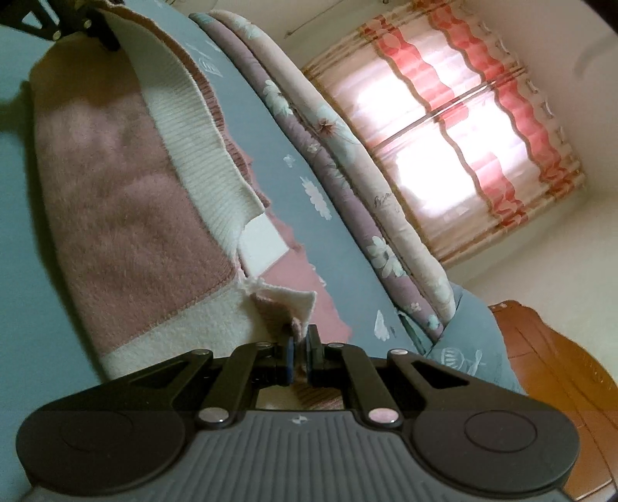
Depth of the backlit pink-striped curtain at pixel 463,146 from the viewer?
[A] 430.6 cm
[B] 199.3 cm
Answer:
[B]
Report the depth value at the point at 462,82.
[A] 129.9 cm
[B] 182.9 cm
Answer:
[B]
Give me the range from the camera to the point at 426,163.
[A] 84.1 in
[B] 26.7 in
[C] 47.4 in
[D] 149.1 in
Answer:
[A]
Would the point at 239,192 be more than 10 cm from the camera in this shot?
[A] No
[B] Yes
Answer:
[B]
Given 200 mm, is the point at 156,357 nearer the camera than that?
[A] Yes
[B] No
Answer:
[A]
